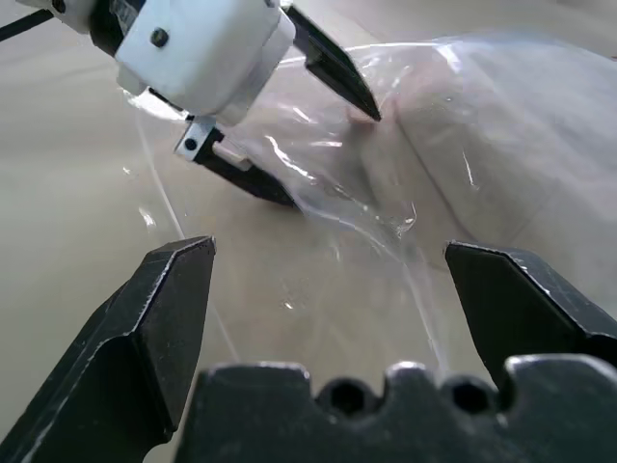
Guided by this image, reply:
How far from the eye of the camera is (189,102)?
124mm

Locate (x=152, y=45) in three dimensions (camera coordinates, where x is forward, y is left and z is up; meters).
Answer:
(0.113, 0.045, 0.055)

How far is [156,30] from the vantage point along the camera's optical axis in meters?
0.11

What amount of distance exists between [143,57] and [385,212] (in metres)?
0.13

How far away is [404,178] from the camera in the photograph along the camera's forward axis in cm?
20.7

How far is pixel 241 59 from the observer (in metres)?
0.12

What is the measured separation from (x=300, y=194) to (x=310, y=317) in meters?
0.07

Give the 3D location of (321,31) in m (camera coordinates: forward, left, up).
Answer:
(0.182, -0.008, 0.095)

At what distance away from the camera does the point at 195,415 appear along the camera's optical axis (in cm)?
4.6

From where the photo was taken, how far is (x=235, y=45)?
0.382 feet

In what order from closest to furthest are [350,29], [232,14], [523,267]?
[523,267]
[232,14]
[350,29]

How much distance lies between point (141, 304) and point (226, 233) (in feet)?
0.39

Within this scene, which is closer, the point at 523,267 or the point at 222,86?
the point at 523,267

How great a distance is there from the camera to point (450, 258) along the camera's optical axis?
100mm

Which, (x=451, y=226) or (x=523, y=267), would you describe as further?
(x=451, y=226)

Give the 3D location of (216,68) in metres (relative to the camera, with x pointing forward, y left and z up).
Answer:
(0.118, 0.027, 0.050)

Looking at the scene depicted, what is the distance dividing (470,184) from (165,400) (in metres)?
0.18

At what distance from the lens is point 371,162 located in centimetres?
21.5

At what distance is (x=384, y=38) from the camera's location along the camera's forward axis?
0.894 ft

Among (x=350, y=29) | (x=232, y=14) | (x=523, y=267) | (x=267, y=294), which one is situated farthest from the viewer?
(x=350, y=29)

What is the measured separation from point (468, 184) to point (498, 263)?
133 mm

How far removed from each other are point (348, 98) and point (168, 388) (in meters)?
0.18

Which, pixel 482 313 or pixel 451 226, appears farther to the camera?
pixel 451 226
